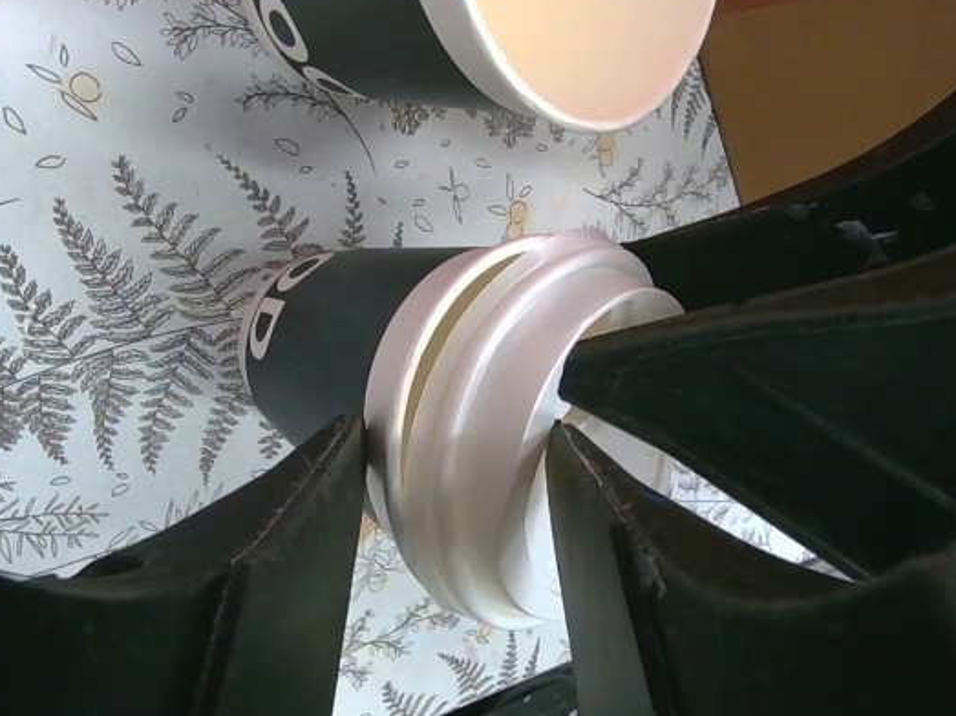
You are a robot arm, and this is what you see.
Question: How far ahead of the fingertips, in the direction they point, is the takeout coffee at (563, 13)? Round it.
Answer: About 0.08 m

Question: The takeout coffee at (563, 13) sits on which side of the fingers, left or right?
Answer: Right

